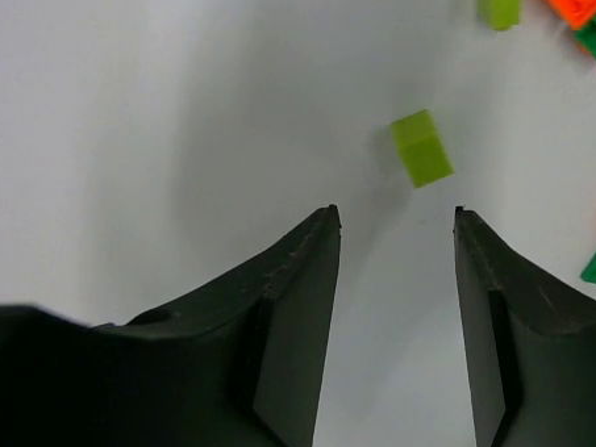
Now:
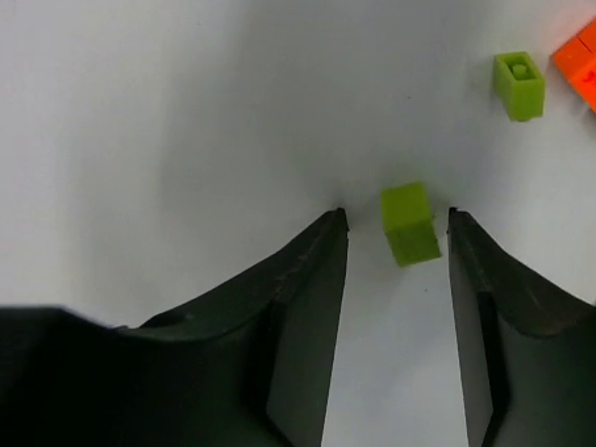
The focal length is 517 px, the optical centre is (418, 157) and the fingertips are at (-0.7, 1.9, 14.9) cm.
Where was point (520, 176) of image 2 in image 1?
[507, 95]
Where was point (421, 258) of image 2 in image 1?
[432, 178]
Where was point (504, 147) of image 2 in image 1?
[491, 64]
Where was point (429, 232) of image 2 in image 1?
[438, 150]
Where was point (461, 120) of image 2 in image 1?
[450, 39]
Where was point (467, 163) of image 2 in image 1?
[460, 81]
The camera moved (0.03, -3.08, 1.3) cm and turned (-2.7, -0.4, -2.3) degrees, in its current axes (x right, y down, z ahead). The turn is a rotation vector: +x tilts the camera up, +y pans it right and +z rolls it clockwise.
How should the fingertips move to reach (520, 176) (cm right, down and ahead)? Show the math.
In image 1: (507, 95)
Lens distortion: small
With the camera's turn undone = (507, 95) rotated by (2.7, 0.4, 2.3) degrees = (514, 74)
Shift in y = 74 - 176 = -102 px
Pixels from centre = 74 - 157 = -83 px
Depth = (focal length * move down - pixels from centre * move ahead) / shift = (517 * (-3.08) - (-83) * 1.3) / (-102) = (-1592.36 - (-107.9)) / (-102) = -1484.46 / (-102) = 14.6 cm
Right of the camera = (x - centre x) * depth / focal length = (520 - 418) * 14.6 / 517 = 2.9 cm
Down from the camera = (y - centre y) * depth / focal length = (176 - 157) * 14.6 / 517 = 0.5 cm
Offset = (right, down, depth) - fingertips = (2.9, 0.5, 14.6) - (-0.7, 1.9, 14.9) = (3.6, -1.4, -0.3) cm
Between the fingers? maybe
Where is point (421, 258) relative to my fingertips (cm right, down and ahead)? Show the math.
In image 1: (432, 178)
Lens distortion: small
With the camera's turn undone = (432, 178) rotated by (2.7, 0.4, 2.3) degrees = (435, 154)
Shift in y = 154 - 258 = -104 px
Pixels from centre = 154 - 157 = -3 px
Depth = (focal length * move down - pixels from centre * move ahead) / shift = (517 * (-3.08) - (-3) * 1.3) / (-104) = (-1592.36 - (-3.9)) / (-104) = -1588.46 / (-104) = 15.3 cm
Right of the camera = (x - centre x) * depth / focal length = (421 - 418) * 15.3 / 517 = 0.1 cm
Down from the camera = (y - centre y) * depth / focal length = (258 - 157) * 15.3 / 517 = 3.0 cm
Offset = (right, down, depth) - fingertips = (0.1, 3.0, 15.3) - (-0.7, 1.9, 14.9) = (0.8, 1.1, 0.4) cm
Between the fingers? maybe
